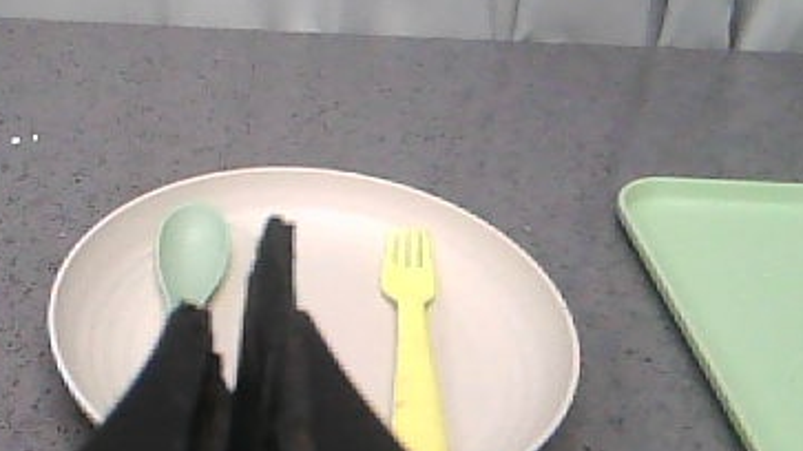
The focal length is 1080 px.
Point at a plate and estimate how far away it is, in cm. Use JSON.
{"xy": [503, 326], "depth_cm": 48.8}
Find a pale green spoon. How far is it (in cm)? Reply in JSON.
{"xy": [193, 242], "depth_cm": 51.4}
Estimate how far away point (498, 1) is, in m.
0.80
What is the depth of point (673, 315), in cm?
51.0
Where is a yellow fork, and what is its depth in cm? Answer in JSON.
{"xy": [410, 270], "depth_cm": 51.7}
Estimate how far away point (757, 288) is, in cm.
53.8
